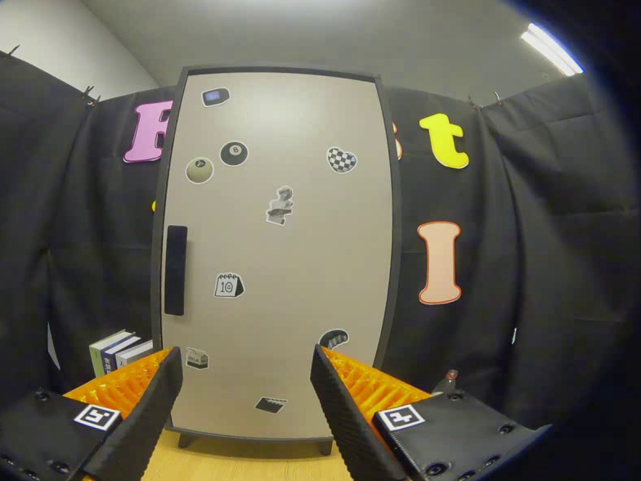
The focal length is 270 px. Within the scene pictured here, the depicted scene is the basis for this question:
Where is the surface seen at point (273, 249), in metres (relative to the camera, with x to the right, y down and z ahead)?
(-0.068, 0.016, 0.384)

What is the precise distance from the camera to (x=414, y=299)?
90.3 centimetres

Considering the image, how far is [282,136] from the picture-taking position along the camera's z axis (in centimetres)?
39.2

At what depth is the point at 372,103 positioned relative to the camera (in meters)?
0.423

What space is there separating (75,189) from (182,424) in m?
0.987

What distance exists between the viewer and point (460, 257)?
0.922 metres

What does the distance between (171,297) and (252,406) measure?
26.5 centimetres

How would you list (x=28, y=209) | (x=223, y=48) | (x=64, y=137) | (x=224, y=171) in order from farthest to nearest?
(x=223, y=48)
(x=64, y=137)
(x=28, y=209)
(x=224, y=171)

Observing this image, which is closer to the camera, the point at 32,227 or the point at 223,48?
the point at 32,227

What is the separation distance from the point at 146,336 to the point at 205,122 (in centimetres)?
77.6

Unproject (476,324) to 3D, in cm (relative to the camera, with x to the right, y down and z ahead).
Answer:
(62.9, 35.1, 86.8)

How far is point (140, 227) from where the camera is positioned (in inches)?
28.83

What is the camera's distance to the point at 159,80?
198.2 centimetres

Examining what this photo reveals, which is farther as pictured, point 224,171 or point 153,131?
point 153,131

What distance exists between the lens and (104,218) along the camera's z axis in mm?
711

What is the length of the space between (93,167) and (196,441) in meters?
1.118

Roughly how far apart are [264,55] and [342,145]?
7.520ft

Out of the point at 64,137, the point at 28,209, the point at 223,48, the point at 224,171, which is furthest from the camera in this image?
the point at 223,48

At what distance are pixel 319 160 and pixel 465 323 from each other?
0.898m

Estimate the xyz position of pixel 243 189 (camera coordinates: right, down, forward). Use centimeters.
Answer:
(-11.1, -8.8, 37.8)

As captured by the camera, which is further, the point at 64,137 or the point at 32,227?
the point at 64,137

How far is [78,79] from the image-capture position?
900 mm

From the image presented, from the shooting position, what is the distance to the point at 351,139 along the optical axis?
16.18 inches
